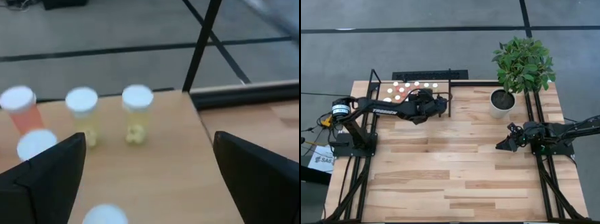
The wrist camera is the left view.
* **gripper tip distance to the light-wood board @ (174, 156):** 118 millimetres
